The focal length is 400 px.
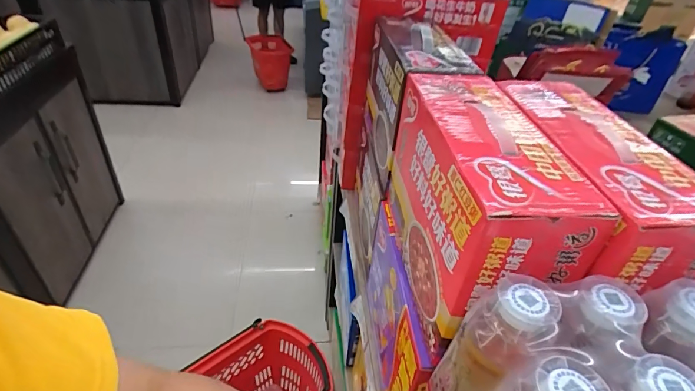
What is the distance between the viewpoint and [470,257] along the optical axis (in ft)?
1.062

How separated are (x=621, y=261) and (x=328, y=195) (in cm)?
143.0

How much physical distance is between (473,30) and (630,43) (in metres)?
1.069

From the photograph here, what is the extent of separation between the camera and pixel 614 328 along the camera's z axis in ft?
0.898

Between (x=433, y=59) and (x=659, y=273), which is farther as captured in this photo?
(x=433, y=59)

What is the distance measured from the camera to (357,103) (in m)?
0.860

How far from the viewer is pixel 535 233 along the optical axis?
11.89 inches

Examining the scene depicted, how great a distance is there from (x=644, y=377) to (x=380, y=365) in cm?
41.5

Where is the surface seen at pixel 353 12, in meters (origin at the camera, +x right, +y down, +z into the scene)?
(0.013, -0.383, 0.833)

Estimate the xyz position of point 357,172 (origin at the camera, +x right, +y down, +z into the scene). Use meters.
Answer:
(0.023, -0.056, 0.962)

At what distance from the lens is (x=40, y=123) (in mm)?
1643

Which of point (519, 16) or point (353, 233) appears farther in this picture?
point (519, 16)

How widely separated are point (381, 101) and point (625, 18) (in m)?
2.061

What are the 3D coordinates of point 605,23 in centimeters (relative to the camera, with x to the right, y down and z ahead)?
(90.8, -60.5, 140.4)

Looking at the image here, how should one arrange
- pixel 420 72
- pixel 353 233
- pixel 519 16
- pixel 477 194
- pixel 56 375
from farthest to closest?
1. pixel 519 16
2. pixel 353 233
3. pixel 420 72
4. pixel 477 194
5. pixel 56 375

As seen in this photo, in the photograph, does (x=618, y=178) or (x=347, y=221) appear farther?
(x=347, y=221)

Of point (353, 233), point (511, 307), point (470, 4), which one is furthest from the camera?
point (353, 233)

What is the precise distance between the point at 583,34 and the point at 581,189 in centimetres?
139.2

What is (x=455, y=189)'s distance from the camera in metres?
0.344

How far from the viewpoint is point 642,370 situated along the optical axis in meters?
0.246

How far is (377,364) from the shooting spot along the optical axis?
620 mm

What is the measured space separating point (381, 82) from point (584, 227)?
44.9 centimetres

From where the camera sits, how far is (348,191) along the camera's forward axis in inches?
39.93
